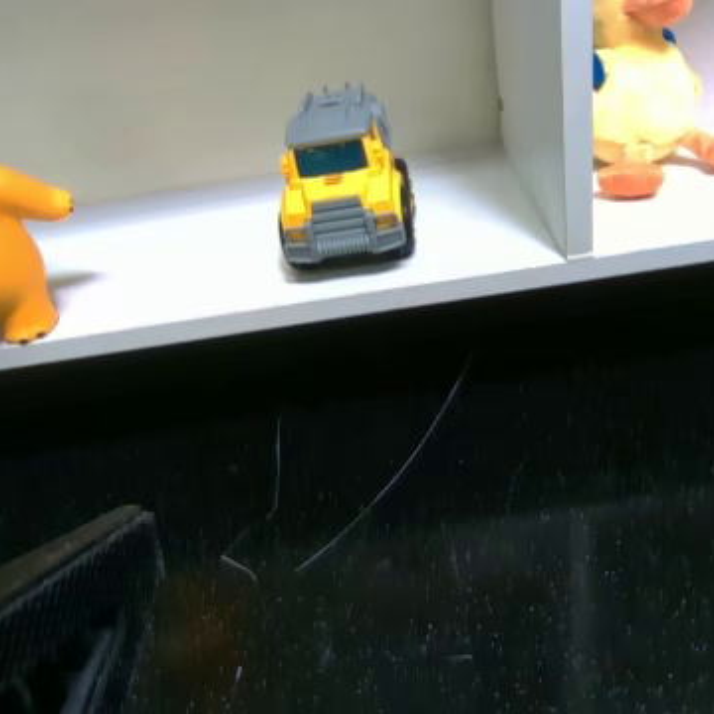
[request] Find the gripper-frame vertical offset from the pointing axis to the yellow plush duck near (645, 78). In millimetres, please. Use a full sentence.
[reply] The up/down move of the end effector in its own frame that lines it up with the yellow plush duck near (645, 78) is 55 mm up.
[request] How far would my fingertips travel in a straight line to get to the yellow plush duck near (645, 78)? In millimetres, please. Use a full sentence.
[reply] Right now, the yellow plush duck near (645, 78) is 327 mm from the gripper tips.
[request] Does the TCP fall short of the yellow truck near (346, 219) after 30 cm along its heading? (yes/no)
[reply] No
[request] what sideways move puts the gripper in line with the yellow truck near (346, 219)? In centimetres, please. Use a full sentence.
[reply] To line the gripper up with the yellow truck near (346, 219), it needs to move 5.0 cm left.
